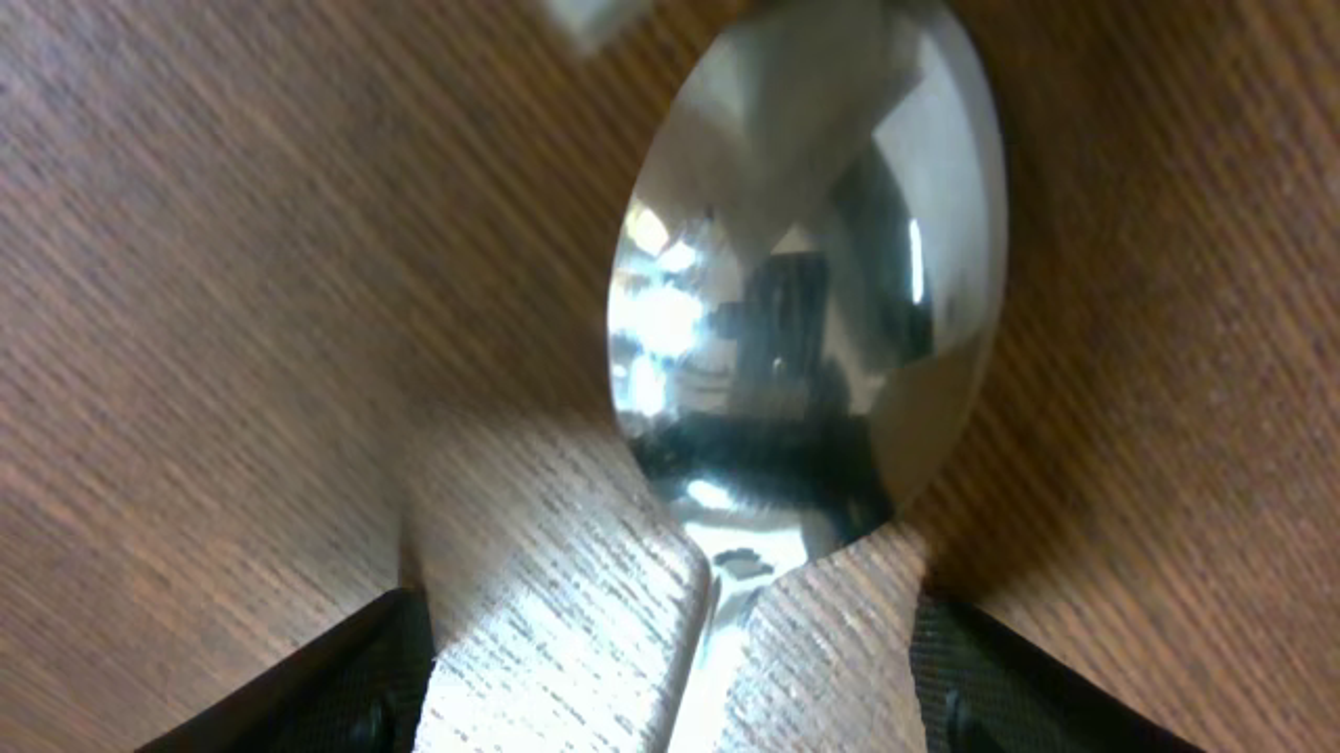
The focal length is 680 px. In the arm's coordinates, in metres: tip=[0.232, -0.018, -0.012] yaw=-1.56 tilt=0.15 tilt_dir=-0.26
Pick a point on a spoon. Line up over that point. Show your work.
Spoon: pixel (807, 285)
Going straight down, the gripper lands at: (662, 613)
Offset right in the image ≈ 0.017 m
Offset up in the image ≈ 0.048 m
Image right, in the arm's axes = (cos(yaw), sin(yaw)) = (cos(-1.56), sin(-1.56)) = (0.011, -1.000)
Image up, in the arm's axes = (-sin(yaw), cos(yaw)) = (1.000, 0.011)
Move = offset right × image right + offset up × image up = 0.017 × (0.011, -1.000) + 0.048 × (1.000, 0.011) = (0.048, -0.016) m
Goal = tip + move = (0.232, -0.018) + (0.048, -0.016) = (0.280, -0.034) m
Distance to move = √(0.048² + (-0.016)²) = 0.051 m
Lined up before the move (within 0.02 m)? 0.051 ≥ 0.02, so no
